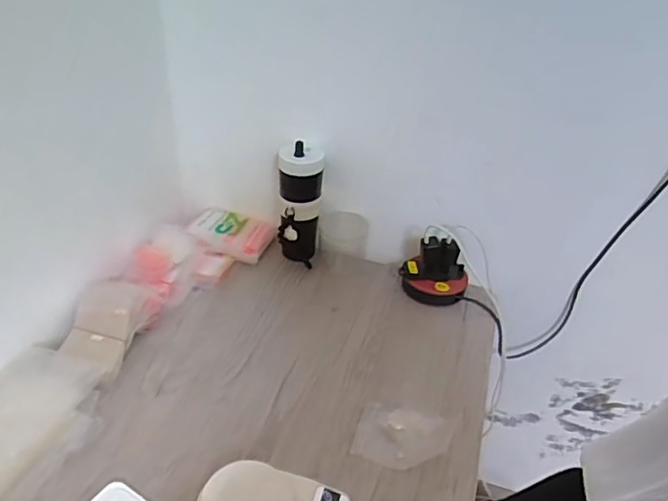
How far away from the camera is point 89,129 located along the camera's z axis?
100.2 cm

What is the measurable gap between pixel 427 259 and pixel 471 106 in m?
0.28

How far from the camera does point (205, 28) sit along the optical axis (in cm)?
96.0

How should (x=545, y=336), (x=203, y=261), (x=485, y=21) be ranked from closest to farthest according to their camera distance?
(x=485, y=21), (x=203, y=261), (x=545, y=336)

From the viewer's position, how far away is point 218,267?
104.7cm

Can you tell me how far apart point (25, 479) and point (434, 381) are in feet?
2.02

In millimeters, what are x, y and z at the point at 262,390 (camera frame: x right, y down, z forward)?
(-113, 220, 841)

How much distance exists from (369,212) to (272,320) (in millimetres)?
292

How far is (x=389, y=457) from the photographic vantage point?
773 mm

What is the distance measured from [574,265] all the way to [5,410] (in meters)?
1.15

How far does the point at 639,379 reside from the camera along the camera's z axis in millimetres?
1151

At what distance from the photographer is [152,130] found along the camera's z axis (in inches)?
41.09

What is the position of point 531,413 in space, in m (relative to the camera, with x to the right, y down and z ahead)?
(0.450, 0.375, 1.282)

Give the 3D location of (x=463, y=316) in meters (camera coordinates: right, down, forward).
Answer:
(0.237, 0.123, 1.026)

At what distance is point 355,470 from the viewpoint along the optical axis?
2.451ft

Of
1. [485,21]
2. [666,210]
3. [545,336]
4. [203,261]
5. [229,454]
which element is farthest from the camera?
[545,336]

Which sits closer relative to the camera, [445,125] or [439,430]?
[439,430]

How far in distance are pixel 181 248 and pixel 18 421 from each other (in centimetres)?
42.9

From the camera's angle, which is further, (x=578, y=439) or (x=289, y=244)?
(x=578, y=439)

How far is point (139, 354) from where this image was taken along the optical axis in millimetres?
859

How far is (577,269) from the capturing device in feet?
4.15

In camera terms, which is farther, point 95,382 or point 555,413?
point 555,413

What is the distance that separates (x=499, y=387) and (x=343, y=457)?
1.937 feet
